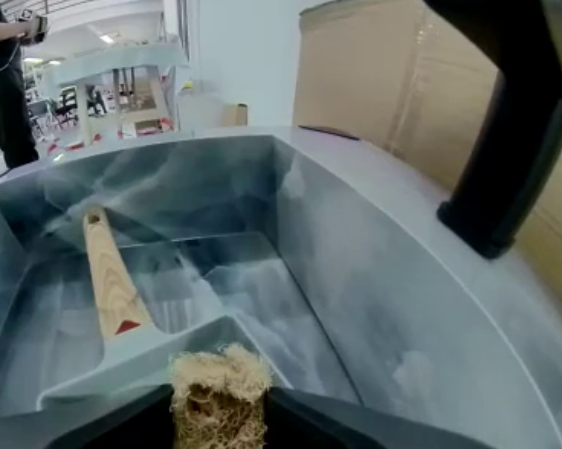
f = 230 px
Which is the more faraway one, the spot at (63, 324) or the spot at (426, 368)? The spot at (63, 324) is the farther one.
what is the distance from camera to the spot at (316, 177) minus the distance to the spot at (423, 390) Estimated 95 mm.
Tell me the distance from the viewpoint to the spot at (301, 121). It's roughly 481 mm from the lens.
distance the spot at (301, 121) and the spot at (423, 390) Just about 481 mm.
